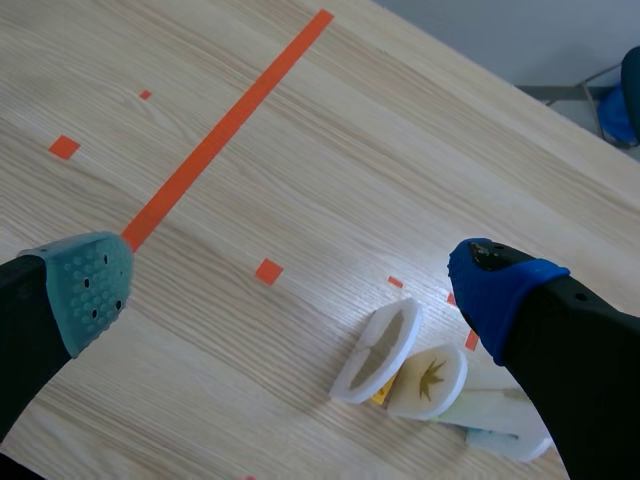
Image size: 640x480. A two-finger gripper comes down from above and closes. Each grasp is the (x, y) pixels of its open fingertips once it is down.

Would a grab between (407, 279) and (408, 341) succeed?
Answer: No

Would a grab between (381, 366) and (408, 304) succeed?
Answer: No

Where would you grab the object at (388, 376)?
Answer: [[360, 325], [418, 368]]

